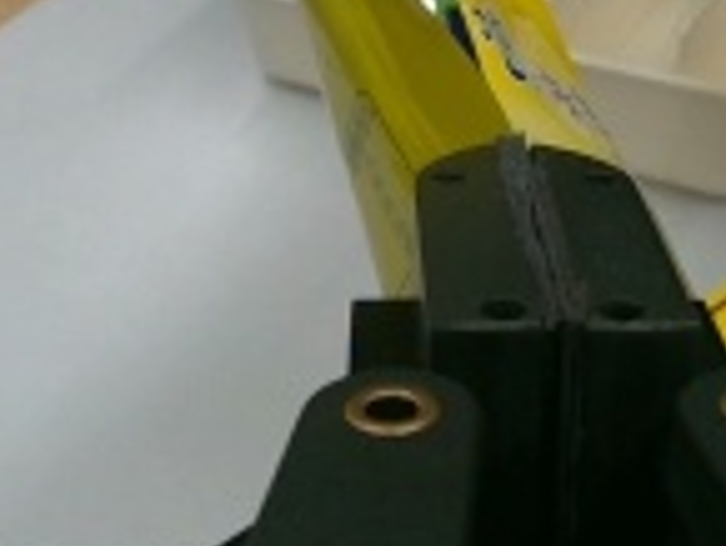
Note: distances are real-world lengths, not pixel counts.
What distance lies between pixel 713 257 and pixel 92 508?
205 mm

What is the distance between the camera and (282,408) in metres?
0.324

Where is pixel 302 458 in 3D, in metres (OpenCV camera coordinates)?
(-0.004, 0.012, 0.072)

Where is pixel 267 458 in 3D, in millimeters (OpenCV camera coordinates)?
(-26, 53, 312)

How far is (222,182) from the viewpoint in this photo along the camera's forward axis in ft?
1.327

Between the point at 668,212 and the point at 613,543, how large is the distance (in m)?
0.288

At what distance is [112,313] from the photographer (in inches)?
14.28

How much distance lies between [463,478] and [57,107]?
16.28 inches

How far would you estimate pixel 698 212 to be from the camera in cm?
35.9

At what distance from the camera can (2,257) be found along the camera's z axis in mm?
389

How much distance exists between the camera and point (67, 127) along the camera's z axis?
443mm

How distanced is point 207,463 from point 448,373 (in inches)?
9.40

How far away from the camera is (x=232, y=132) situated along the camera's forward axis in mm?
426

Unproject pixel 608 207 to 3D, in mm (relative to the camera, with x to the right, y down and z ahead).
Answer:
(24, -6, 105)

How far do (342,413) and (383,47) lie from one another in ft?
0.261

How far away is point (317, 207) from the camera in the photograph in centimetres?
38.7

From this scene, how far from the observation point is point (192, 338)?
35.0 centimetres

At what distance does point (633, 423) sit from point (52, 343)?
11.73 inches
